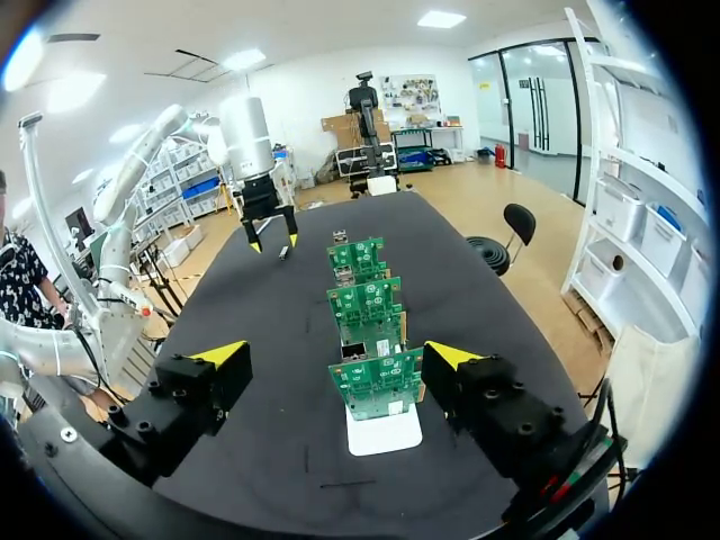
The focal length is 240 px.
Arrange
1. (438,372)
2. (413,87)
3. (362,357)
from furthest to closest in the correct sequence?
(413,87) > (362,357) > (438,372)

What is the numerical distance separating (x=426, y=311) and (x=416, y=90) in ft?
14.329

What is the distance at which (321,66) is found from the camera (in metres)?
2.927

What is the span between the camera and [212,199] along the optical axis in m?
3.945

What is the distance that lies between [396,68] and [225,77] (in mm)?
2992

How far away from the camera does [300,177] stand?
384.4 cm

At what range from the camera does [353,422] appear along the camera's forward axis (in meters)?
0.225

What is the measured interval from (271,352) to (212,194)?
4.525m

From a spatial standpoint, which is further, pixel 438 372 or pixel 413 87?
pixel 413 87

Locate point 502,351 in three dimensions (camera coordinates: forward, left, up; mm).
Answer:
(253, -212, -121)

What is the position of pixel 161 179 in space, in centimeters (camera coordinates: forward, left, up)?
(362.3, 381.9, 172.6)

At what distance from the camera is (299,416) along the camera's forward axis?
0.242m

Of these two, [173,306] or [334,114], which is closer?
[173,306]

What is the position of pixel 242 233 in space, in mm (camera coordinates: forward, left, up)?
(776, 360, 101)

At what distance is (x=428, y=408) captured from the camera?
0.730 ft

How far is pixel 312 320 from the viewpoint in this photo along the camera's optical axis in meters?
0.385

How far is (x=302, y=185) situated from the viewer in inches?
148.19

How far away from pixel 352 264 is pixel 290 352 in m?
0.168

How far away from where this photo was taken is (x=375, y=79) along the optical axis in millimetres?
3110

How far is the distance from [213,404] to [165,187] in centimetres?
542.3

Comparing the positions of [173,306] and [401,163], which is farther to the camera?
[401,163]

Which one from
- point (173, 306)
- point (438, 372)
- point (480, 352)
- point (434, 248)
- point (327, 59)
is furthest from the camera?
point (327, 59)

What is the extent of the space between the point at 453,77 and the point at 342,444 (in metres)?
5.020
